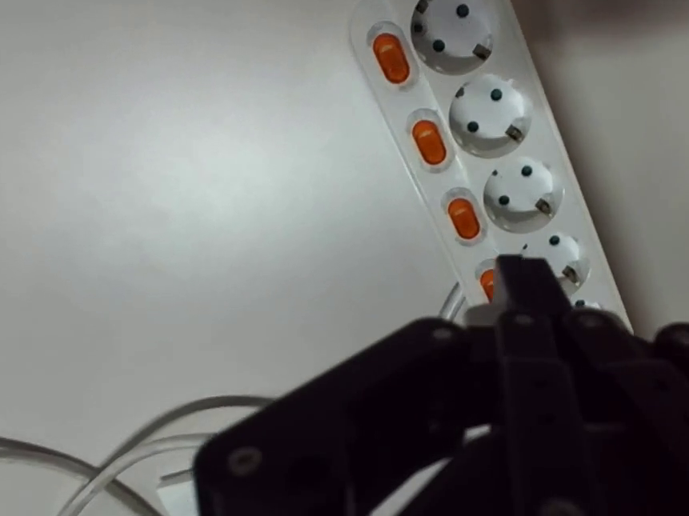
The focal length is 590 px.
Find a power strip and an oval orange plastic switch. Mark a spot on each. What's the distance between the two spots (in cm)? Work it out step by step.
Power strip: pixel (438, 42), depth ≈ 28.1 cm
Oval orange plastic switch: pixel (389, 53), depth ≈ 26.3 cm
Difference in the image plane ≈ 2.5 cm
Depth difference = 28.1 - 26.3 = 1.8 cm
Total distance = √(difference in the image plane² + depth difference²) = √(2.5² + 1.8²) = 3.1 cm
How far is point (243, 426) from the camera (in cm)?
9.3
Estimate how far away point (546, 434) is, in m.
0.085
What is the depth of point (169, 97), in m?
0.301
